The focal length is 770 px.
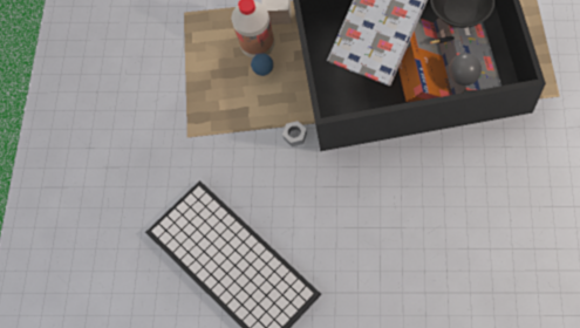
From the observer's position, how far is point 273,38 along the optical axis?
1.48m

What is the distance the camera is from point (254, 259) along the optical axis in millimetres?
1332

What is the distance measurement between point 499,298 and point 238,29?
0.66 meters

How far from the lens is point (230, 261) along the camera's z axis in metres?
1.34

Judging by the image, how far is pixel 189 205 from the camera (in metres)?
1.38

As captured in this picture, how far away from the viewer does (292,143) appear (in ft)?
4.61

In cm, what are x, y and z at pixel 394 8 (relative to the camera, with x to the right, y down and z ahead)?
(18.2, -27.2, 133.5)

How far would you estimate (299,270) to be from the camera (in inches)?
52.52

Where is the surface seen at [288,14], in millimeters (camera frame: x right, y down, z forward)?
(-2, -287, 1481)

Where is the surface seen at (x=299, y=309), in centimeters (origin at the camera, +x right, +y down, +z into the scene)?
(1.6, 24.3, 129.5)

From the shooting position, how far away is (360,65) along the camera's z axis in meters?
1.34

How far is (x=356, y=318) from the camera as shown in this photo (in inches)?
50.94

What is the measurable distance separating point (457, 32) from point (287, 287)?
55.1cm

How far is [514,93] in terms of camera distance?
1297 mm
